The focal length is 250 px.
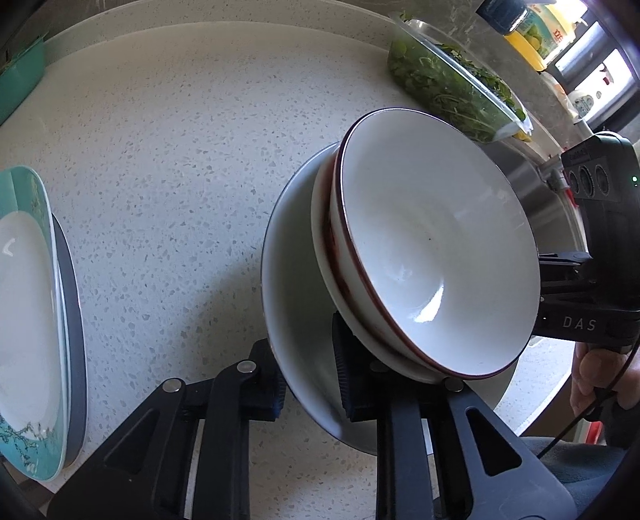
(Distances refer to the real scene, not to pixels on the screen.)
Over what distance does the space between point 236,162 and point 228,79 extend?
0.120 meters

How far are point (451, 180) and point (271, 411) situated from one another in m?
0.132

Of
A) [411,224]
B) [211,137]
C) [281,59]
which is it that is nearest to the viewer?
[411,224]

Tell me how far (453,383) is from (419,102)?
0.353m

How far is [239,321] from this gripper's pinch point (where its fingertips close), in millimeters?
48

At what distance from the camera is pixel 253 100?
7.56 inches

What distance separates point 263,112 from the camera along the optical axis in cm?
19.1

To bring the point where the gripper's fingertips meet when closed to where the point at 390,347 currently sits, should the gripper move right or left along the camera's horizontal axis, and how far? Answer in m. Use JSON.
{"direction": "right", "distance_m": 0.022}

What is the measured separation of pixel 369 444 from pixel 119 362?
14.9 cm

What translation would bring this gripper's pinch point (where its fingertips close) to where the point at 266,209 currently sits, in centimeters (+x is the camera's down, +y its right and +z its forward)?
(-7.0, -3.6, 3.5)

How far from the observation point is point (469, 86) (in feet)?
0.615

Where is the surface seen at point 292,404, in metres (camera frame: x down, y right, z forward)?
(0.091, -0.016, 0.133)

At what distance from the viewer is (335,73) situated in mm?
240

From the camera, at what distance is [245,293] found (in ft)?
0.478

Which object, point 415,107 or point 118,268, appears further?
point 415,107

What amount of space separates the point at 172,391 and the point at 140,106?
9.75 inches

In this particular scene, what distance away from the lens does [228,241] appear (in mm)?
152

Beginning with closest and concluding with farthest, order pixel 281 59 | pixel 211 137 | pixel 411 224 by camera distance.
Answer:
pixel 411 224, pixel 211 137, pixel 281 59

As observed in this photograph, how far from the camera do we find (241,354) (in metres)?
0.134

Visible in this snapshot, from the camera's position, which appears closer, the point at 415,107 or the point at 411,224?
the point at 411,224

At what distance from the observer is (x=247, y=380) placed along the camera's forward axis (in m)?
0.069

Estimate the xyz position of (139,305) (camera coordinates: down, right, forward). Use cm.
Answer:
(2.9, -11.2, 12.2)

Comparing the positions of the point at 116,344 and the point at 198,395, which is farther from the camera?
the point at 116,344

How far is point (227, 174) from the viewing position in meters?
0.164

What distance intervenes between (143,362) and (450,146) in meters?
0.214

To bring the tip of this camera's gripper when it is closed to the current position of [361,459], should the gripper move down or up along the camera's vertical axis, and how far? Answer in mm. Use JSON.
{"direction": "down", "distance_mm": 109}

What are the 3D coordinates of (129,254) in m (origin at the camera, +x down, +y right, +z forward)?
(-0.004, -0.126, 0.128)
